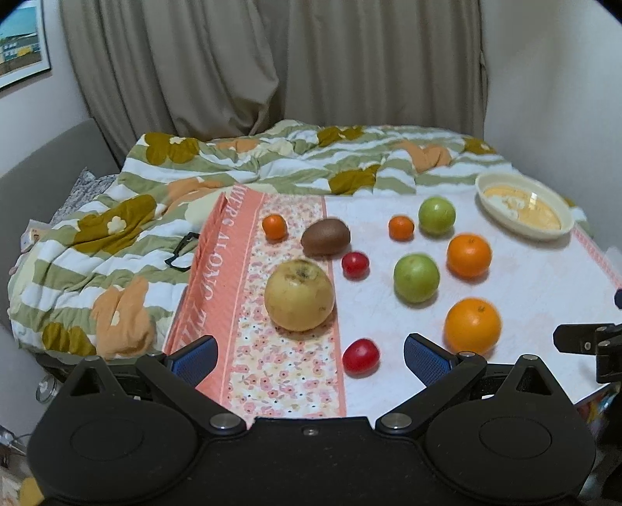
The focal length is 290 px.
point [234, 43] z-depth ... 99.0 cm
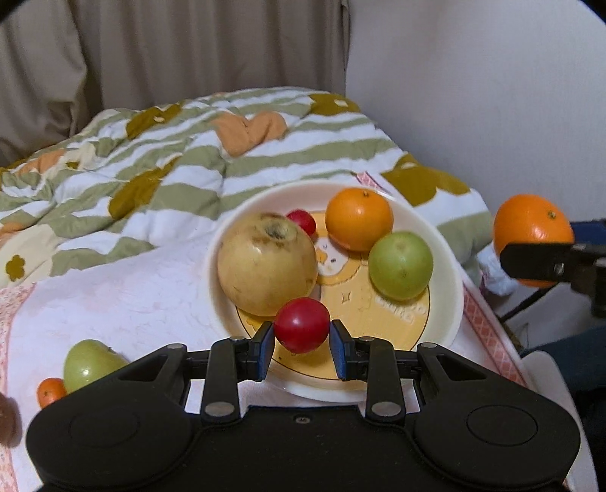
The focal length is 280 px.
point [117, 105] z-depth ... 88.8 cm
